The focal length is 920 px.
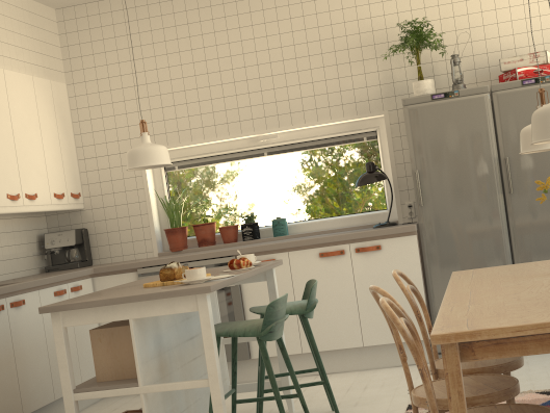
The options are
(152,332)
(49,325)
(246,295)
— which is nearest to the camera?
(152,332)

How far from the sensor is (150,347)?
4.18 meters

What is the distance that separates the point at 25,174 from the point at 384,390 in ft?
9.18

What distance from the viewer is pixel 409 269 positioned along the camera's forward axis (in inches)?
237

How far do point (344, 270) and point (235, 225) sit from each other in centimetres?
110

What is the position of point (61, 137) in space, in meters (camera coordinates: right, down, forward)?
(-1.57, -0.50, 6.90)

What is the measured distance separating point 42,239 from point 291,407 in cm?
281

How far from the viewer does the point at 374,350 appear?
20.2 ft

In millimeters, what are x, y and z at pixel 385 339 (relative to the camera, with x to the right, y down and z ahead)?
(731, 884, 6069)

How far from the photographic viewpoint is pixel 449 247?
19.7ft

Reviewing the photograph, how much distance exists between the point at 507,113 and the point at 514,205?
1.93ft

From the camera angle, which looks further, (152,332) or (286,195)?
(286,195)

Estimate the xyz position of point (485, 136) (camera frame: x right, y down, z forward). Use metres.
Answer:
(1.36, -0.45, 5.94)

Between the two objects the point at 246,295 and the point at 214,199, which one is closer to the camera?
the point at 246,295

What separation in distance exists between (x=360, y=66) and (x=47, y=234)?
2.64 m

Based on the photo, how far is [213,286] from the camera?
12.9ft

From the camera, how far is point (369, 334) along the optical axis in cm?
609

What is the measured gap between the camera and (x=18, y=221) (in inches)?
266

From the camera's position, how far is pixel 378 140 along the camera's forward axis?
6768 millimetres

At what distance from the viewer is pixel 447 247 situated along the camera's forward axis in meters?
6.00

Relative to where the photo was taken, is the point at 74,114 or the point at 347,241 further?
the point at 74,114

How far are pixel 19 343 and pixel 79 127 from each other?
220 cm

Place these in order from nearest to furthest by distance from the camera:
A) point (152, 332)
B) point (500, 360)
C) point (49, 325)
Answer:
point (500, 360)
point (152, 332)
point (49, 325)
